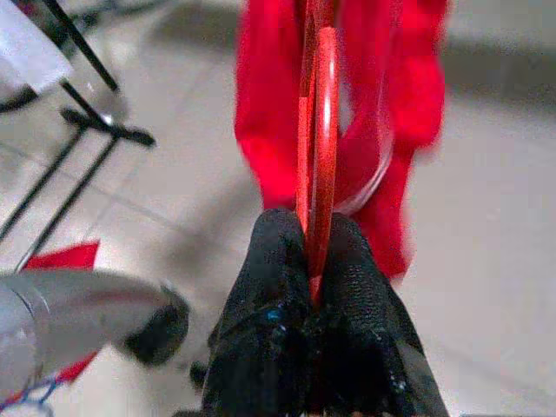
Could you tell me how far apart point 532,400 and point 106,293 really are in inches? Answer in JSON.
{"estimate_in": 28}

How far does point 48,79 lie from the point of view of this shot in inches? Answer in JSON.
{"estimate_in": 31}

Give me the range from the camera to point 106,293. Measure in inches. Answer in JSON.
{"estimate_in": 14}

Measure the straight-line distance from point 398,311 to point 52,396. Measure in inches. Answer in JSON.
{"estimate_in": 38}

